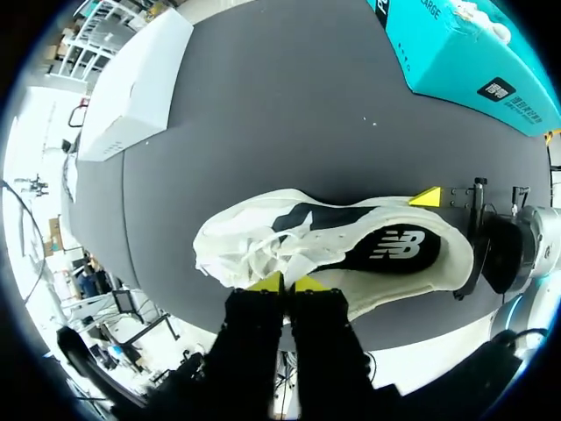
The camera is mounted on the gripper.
Looking through the camera, the point at <209, 291> is about 27.0cm away.
The depth of the tongue at <267, 254> is 14.7cm.
The range offset of the point at <329, 178> beyond the point at <287, 212> is 4.3cm.
The 3D distance between the point at <275, 303> and the tongue at <267, 254> comes to 6.7cm.
Between the point at <397, 165> and the point at <387, 294>, the one that lies farther from the camera is the point at <397, 165>.
The depth of the point at <438, 211> is 17.9cm.
